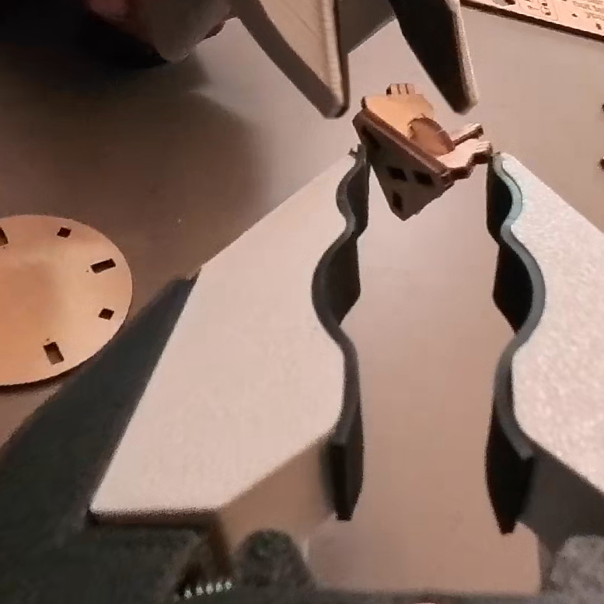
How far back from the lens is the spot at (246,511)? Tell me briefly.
Around 7.0 centimetres.
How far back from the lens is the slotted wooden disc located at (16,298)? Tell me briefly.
Around 19.2 centimetres.
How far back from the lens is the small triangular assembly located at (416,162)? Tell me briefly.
Around 12.9 centimetres.
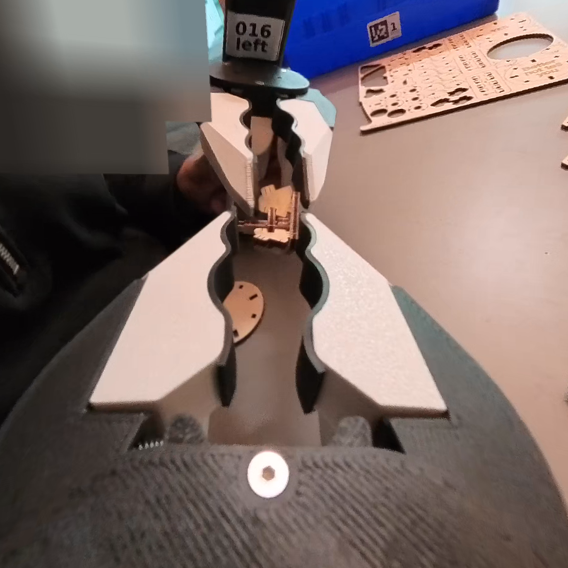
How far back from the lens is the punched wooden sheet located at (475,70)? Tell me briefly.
Around 31.7 centimetres.
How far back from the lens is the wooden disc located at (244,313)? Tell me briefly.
Around 22.8 centimetres.
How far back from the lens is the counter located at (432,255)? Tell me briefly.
Around 20.8 centimetres.
